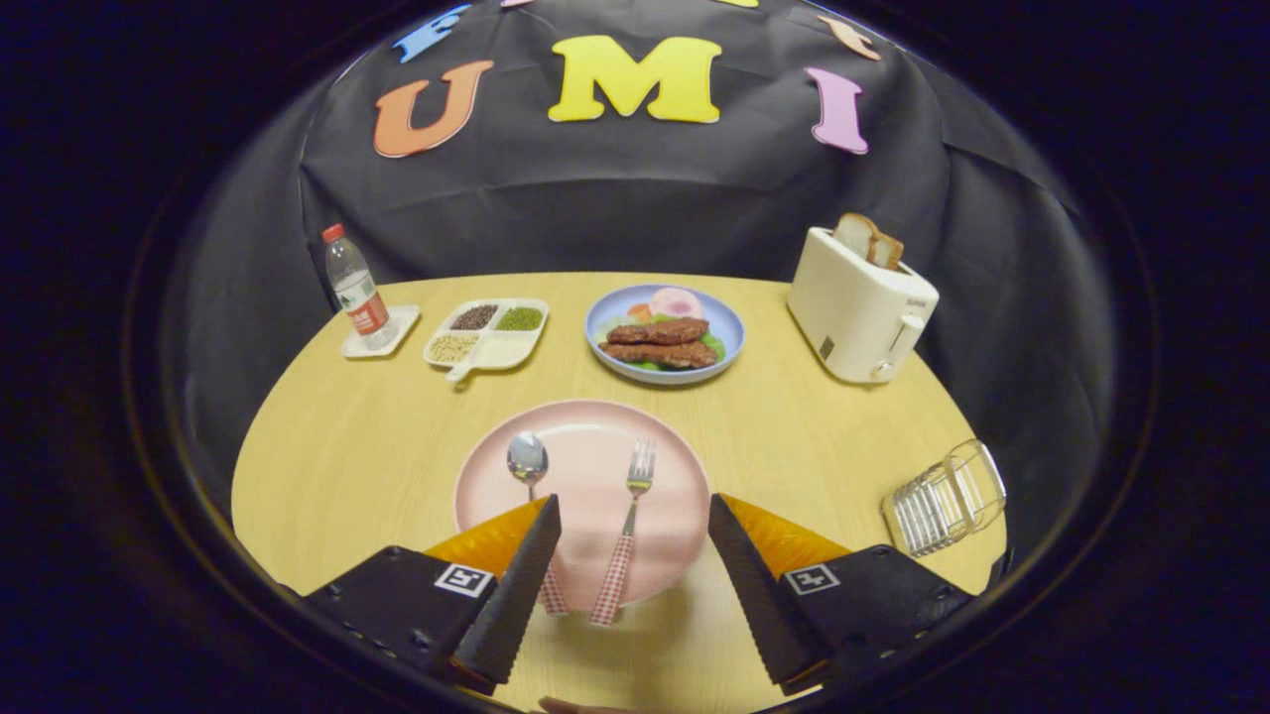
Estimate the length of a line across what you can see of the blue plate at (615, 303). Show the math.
Real span ≈ 20.8 cm
Opposite edges: (585, 334), (744, 334)
Span in the image = 744 - 585 = 159 px
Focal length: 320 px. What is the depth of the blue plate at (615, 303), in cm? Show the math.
Distance from the camera = focal length × real span / span in the image = 320 × 20.8 / 159 = 41.9 cm
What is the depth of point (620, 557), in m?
0.19
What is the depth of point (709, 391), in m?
0.36
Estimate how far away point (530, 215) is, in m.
0.60
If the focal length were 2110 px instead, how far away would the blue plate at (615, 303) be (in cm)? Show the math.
Distance from the camera = focal length × real span / span in the image = 2110 × 20.8 / 159 = 276.0 cm
